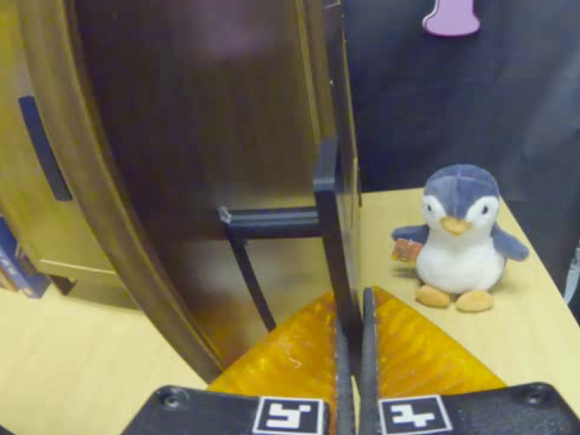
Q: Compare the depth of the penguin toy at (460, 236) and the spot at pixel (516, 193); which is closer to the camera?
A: Should be the penguin toy at (460, 236).
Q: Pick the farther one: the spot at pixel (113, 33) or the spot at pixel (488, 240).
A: It would be the spot at pixel (488, 240).
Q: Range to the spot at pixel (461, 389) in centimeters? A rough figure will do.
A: 8 cm or so.
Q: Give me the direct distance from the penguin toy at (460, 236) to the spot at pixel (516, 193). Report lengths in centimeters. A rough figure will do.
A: Straight line: 60 cm.
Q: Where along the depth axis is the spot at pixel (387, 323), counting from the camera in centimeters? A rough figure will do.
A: 12 cm, roughly.
